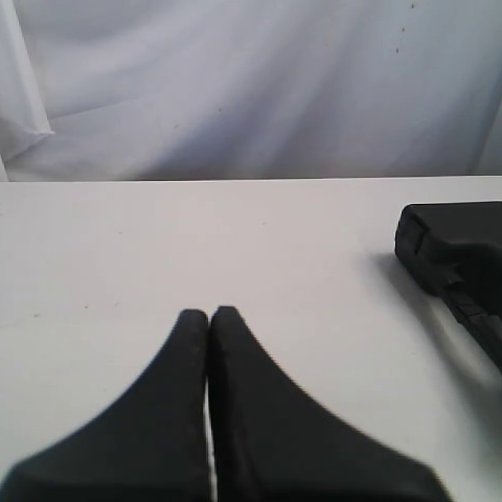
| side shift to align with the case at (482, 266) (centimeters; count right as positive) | +22 |
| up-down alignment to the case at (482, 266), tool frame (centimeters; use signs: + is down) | +10 |
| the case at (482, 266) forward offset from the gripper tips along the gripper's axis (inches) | 11 |
